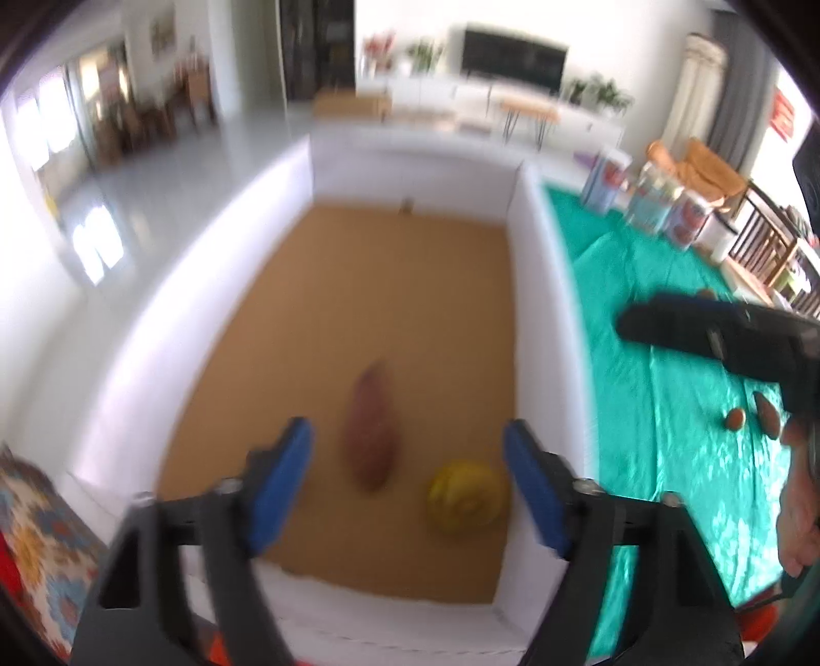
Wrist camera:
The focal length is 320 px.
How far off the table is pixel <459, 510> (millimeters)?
31 mm

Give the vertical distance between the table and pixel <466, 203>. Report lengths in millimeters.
31 mm

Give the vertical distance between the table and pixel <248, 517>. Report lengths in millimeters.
158 mm

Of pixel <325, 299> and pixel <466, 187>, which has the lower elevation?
pixel <325, 299>

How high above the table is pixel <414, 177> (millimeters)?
54 mm

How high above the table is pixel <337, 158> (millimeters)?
70 mm

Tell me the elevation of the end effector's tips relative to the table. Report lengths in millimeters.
110 mm

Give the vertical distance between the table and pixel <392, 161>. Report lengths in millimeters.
72 mm

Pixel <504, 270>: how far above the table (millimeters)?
0 mm

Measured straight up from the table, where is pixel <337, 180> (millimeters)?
35 mm

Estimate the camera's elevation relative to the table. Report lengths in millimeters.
237 mm

